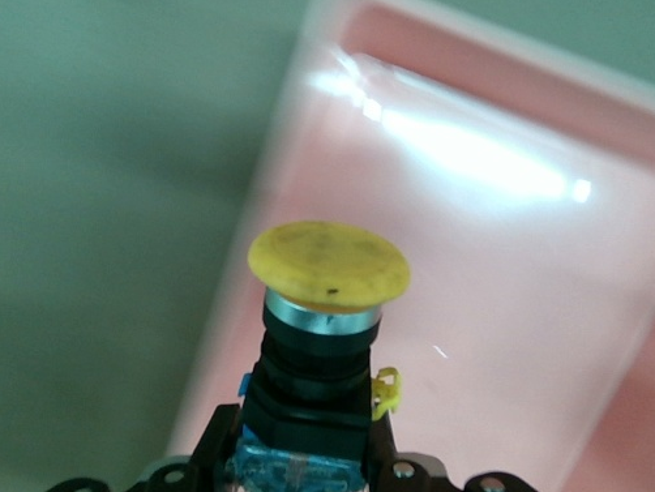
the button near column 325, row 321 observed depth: 11.8 centimetres.
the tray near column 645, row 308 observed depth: 29.0 centimetres.
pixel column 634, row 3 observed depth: 25.8 centimetres.
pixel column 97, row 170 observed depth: 30.2 centimetres.
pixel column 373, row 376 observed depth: 31.4 centimetres.
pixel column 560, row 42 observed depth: 26.5 centimetres.
